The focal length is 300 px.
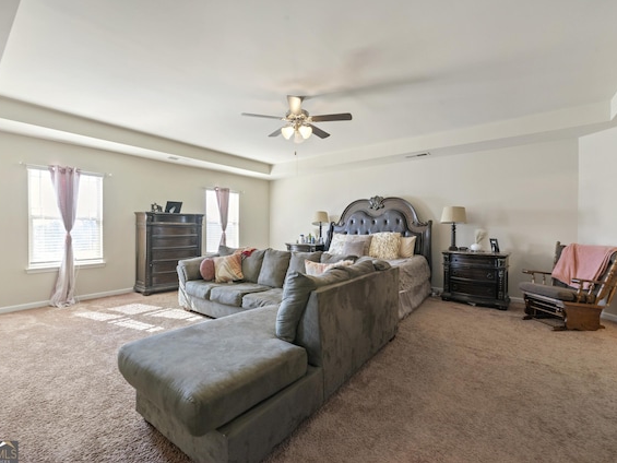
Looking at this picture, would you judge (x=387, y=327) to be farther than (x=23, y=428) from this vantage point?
Yes

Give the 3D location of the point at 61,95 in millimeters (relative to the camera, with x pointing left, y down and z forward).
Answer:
(2871, -1579, 3318)

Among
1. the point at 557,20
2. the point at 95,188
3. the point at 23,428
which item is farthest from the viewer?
the point at 95,188

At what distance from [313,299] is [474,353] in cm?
195

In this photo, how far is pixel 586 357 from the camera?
2.81 meters

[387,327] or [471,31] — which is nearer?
[471,31]

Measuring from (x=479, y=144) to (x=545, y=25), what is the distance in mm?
2480

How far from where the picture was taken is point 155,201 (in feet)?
18.4

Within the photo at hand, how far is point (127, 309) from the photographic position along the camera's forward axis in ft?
13.6

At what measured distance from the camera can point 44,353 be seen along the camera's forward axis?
2702 mm

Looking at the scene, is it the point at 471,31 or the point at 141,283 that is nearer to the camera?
the point at 471,31

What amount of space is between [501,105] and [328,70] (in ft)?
7.72

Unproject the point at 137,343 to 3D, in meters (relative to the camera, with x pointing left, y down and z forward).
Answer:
(1.08, 0.70, 1.81)

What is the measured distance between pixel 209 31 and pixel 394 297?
9.73 ft

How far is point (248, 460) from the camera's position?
4.65 feet

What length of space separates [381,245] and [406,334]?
6.93ft

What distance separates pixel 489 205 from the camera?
16.3 ft

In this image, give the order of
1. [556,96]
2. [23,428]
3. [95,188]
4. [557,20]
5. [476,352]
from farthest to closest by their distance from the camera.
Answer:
1. [95,188]
2. [556,96]
3. [476,352]
4. [557,20]
5. [23,428]

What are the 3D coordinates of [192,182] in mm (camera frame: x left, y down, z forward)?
(2485, -1039, 6214)

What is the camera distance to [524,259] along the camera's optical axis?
4735 mm

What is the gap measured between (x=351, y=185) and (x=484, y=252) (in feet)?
9.41

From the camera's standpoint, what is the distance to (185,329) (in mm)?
2060

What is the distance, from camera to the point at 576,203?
4.37 metres
